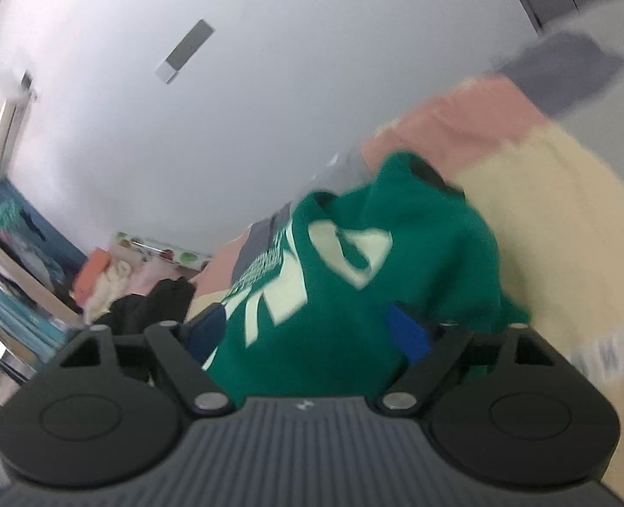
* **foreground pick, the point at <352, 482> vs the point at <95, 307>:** the point at <352, 482>
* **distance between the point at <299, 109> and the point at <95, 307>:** 154 cm
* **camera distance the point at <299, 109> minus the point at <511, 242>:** 119 cm
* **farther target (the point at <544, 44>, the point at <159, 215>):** the point at <159, 215>
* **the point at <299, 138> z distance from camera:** 151 cm
